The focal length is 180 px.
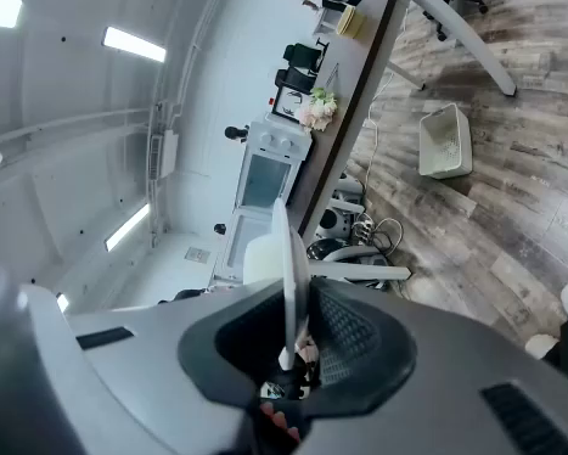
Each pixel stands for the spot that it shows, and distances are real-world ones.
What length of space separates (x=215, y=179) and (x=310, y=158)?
3.881 metres

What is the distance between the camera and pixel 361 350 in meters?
0.070

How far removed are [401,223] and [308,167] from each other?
832 mm

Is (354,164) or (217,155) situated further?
(217,155)

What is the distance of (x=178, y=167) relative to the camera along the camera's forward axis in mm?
3864

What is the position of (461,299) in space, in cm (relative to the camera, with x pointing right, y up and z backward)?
(80.9, -38.8, -63.4)

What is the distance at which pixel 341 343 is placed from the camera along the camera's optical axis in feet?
0.280

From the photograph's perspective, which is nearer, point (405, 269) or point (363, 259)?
point (405, 269)

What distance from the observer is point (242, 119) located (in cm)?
329.6

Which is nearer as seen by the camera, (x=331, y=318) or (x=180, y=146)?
(x=331, y=318)

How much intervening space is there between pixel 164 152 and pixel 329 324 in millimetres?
4124

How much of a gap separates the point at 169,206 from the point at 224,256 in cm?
463.7

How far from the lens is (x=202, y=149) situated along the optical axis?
3639mm

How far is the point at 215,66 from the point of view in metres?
2.632

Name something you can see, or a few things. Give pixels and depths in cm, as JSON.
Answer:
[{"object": "plate", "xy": [292, 267], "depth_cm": 10.1}]

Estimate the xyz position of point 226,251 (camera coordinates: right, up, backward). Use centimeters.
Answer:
(-23.2, -9.9, -75.3)

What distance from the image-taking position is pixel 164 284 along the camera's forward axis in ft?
12.333

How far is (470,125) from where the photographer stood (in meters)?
0.586
